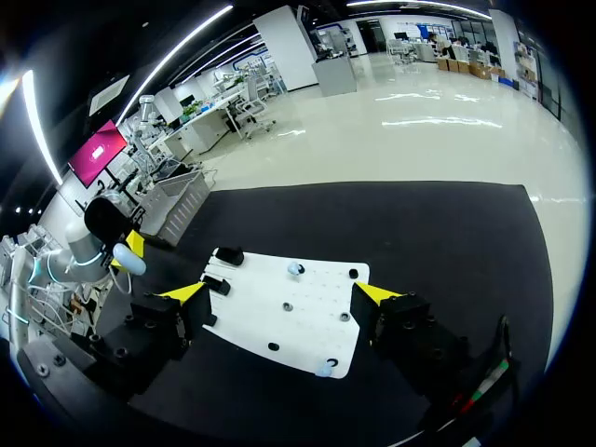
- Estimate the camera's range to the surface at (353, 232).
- The depth is 30.5 centimeters.
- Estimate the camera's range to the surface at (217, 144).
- The depth is 370.3 centimeters.
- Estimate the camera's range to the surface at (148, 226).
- The depth is 63.4 centimeters.
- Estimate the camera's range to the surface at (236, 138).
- The depth is 345.1 centimeters.
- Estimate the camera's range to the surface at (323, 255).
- The depth is 29.8 centimeters.
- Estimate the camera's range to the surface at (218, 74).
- The depth is 371.9 centimeters.
